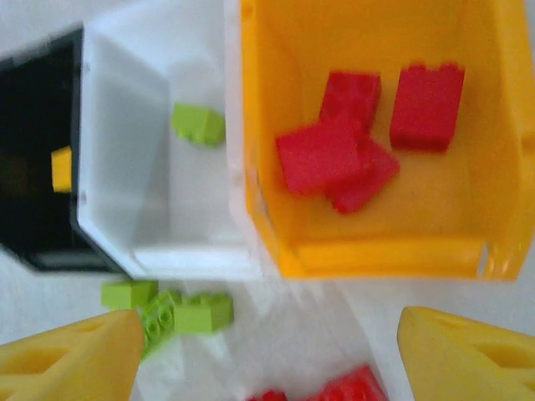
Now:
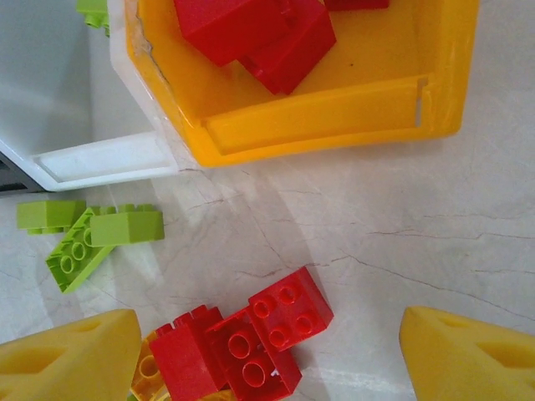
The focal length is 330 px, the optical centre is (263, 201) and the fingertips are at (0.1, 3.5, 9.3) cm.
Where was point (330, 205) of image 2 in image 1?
[391, 312]
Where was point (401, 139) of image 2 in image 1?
[462, 279]
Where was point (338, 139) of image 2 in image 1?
[408, 273]
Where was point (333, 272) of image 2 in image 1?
[392, 369]
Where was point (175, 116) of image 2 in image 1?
[274, 247]
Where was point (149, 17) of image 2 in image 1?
[264, 178]
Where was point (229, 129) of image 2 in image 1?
[315, 256]
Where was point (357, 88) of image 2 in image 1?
[429, 241]
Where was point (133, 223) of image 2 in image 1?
[214, 315]
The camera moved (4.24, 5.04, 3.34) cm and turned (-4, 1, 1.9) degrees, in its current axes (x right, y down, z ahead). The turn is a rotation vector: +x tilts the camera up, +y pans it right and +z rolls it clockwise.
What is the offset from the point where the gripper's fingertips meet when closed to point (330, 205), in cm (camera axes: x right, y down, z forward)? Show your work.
Match in image 1: (391, 312)
Lens distortion: small
Corrected for the turn = (391, 312) rotated by (4, -1, -1.9) degrees = (385, 282)
Disparity in y = 282 - 205 = 77 px
Pixels from centre = 282 - 201 = 81 px
Depth = (focal length × move down - pixels from centre × move ahead) / disparity = (330 × 5.04 - 81 × 3.34) / 77 = (1663.2 - 270.54) / 77 = 1392.66 / 77 = 18.1 cm
Right of the camera = (x - centre x) × depth / focal length = (330 - 263) × 18.1 / 330 = 3.7 cm
Down from the camera = (y - centre y) × depth / focal length = (205 - 201) × 18.1 / 330 = 0.2 cm
Offset = (right, down, depth) - fingertips = (3.7, 0.2, 18.1) - (0.1, 3.5, 9.3) = (3.6, -3.3, 8.8) cm
Would the fingertips close on that exact spot? no
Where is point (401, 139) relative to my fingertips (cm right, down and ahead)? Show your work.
Match in image 1: (462, 279)
Lens distortion: small
Corrected for the turn = (462, 279) rotated by (4, -1, -1.9) degrees = (454, 248)
Disparity in y = 248 - 139 = 109 px
Pixels from centre = 248 - 201 = 47 px
Depth = (focal length × move down - pixels from centre × move ahead) / disparity = (330 × 5.04 - 47 × 3.34) / 109 = (1663.2 - 156.98) / 109 = 1506.22 / 109 = 13.8 cm
Right of the camera = (x - centre x) × depth / focal length = (401 - 263) × 13.8 / 330 = 5.8 cm
Down from the camera = (y - centre y) × depth / focal length = (139 - 201) × 13.8 / 330 = -2.6 cm
Offset = (right, down, depth) - fingertips = (5.8, -2.6, 13.8) - (0.1, 3.5, 9.3) = (5.7, -6.1, 4.5) cm
Would the fingertips close on that exact spot? no
